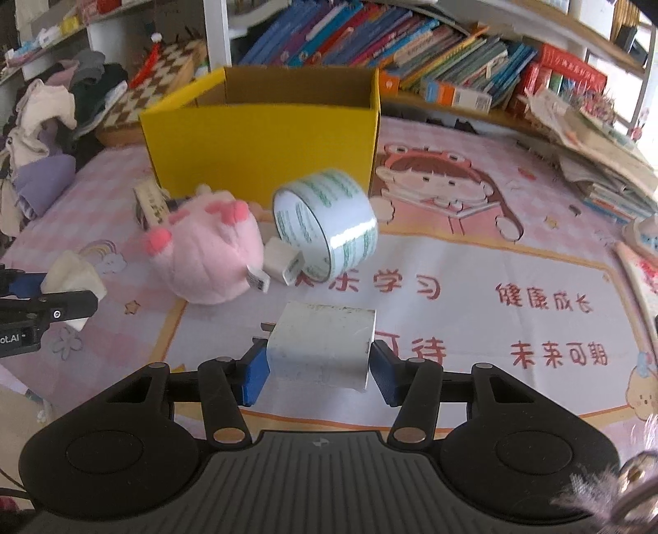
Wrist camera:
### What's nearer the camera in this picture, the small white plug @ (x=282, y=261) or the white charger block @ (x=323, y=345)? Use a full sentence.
Of the two, the small white plug @ (x=282, y=261) and the white charger block @ (x=323, y=345), the one nearest the camera is the white charger block.

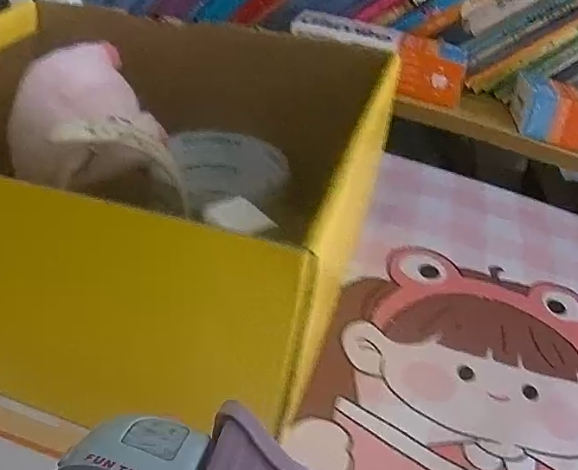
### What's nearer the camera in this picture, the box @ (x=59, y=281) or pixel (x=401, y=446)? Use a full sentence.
Of the two, the box @ (x=59, y=281) and pixel (x=401, y=446), the one nearest the camera is the box @ (x=59, y=281).

